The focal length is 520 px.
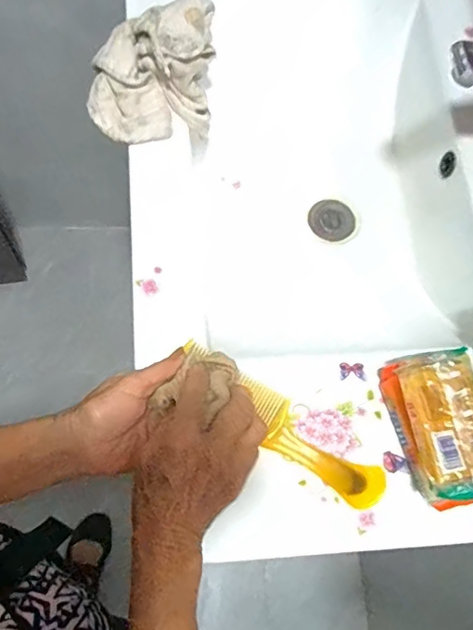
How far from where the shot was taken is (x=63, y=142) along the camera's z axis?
1176mm

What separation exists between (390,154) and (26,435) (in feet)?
1.932

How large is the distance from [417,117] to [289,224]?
21.4 centimetres

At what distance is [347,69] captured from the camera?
2.380 ft

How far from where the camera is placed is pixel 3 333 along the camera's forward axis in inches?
51.66

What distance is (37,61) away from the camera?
1015 millimetres

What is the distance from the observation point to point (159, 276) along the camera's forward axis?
49.6 cm

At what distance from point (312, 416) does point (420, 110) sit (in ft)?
1.511

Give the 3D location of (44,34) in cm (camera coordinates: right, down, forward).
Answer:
(-34.1, -47.9, 97.2)

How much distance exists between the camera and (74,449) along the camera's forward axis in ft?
1.175

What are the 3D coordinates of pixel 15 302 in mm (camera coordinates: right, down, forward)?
(-564, -18, 1314)

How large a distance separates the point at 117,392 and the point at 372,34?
1.924 ft

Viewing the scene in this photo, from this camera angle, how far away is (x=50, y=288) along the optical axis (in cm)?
132.7

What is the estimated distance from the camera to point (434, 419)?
1.332 feet

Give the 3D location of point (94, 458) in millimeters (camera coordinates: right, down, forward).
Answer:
(-105, 108, 366)

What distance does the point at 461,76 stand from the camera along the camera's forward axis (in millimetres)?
503

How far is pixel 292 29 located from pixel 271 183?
18.8 centimetres

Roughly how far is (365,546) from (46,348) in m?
1.096
